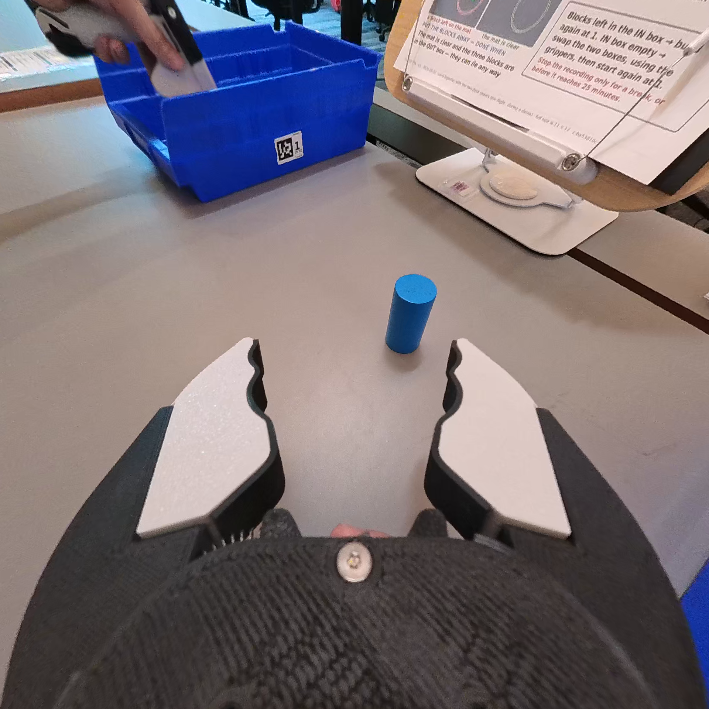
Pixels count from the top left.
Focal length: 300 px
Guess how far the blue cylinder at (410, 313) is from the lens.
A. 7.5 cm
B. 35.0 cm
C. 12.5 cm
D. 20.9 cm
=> D. 20.9 cm
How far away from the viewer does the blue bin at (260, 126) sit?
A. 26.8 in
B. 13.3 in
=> B. 13.3 in
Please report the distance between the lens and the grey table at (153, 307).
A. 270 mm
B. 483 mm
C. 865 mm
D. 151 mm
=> A. 270 mm
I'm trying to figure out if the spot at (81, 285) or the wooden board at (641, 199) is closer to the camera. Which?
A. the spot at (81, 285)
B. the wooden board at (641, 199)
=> B. the wooden board at (641, 199)
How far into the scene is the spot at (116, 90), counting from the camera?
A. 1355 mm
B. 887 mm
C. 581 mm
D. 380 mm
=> D. 380 mm
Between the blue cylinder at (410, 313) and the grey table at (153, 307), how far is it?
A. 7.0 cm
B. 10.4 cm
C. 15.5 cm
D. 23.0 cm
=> D. 23.0 cm
